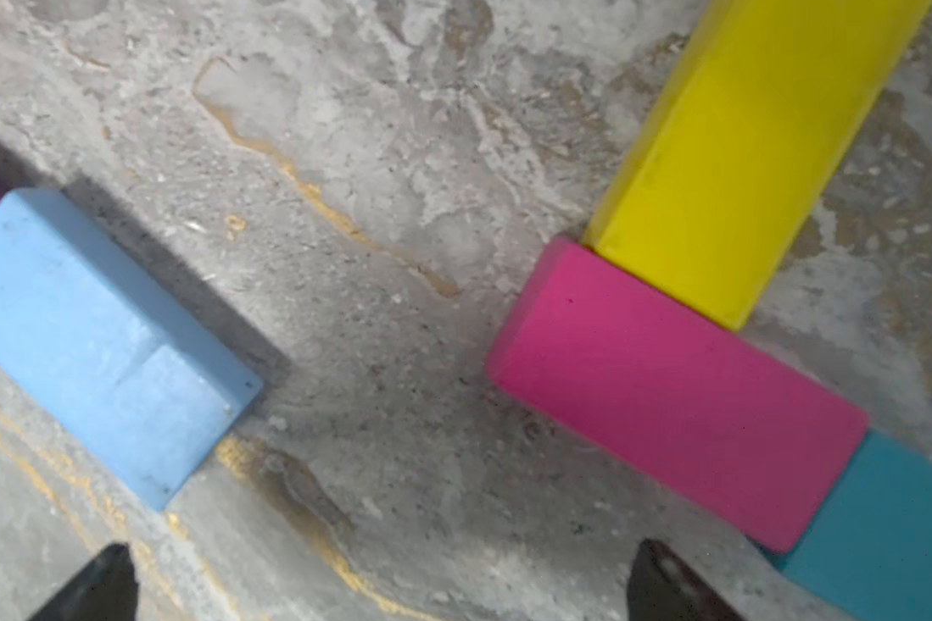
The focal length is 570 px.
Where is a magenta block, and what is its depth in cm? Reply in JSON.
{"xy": [608, 354], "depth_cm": 10.2}
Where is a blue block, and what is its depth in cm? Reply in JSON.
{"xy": [53, 301], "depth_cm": 11.1}
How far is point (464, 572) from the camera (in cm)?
12.5
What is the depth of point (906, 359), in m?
0.112
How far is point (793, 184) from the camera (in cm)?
9.8
